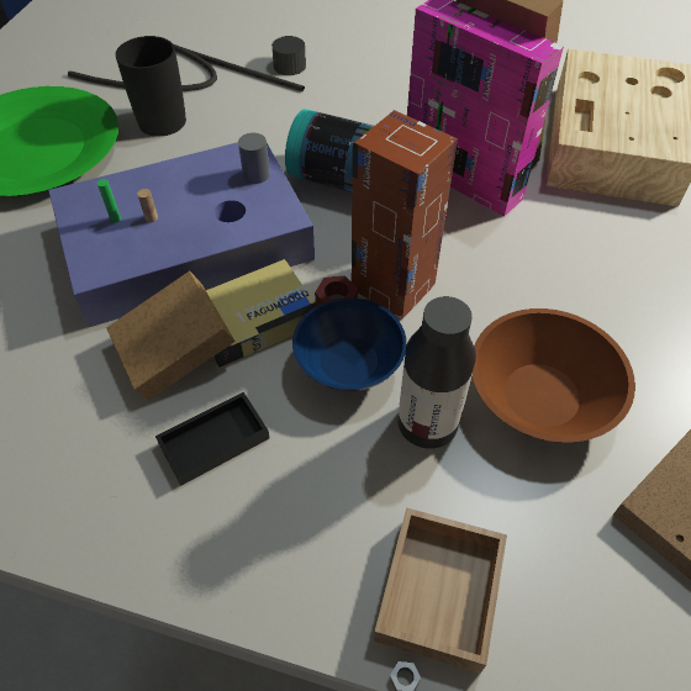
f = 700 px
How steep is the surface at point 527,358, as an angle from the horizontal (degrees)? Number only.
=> 46
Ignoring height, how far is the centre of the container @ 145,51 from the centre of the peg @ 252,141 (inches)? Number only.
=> 7
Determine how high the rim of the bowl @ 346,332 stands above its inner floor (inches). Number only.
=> 1
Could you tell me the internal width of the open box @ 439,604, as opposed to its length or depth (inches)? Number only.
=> 2
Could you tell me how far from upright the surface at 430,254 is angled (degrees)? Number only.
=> 0
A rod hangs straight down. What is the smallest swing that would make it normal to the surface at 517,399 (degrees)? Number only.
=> 0
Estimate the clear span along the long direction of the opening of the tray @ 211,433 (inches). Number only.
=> 3
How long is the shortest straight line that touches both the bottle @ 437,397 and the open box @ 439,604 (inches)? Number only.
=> 2
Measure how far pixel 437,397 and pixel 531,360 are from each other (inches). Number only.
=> 5
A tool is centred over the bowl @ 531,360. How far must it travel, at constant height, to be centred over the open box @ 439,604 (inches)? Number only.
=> 7
